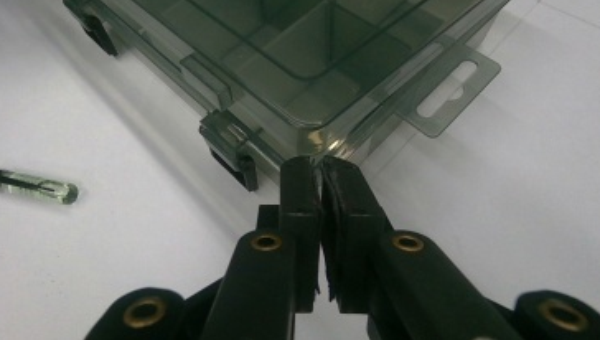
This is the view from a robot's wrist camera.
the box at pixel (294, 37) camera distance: 14.6 centimeters.
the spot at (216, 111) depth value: 13.4 centimeters.
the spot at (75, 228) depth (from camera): 15.7 centimeters.
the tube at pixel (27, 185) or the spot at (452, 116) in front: The spot at (452, 116).
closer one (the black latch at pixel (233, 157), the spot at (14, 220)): The black latch at pixel (233, 157).
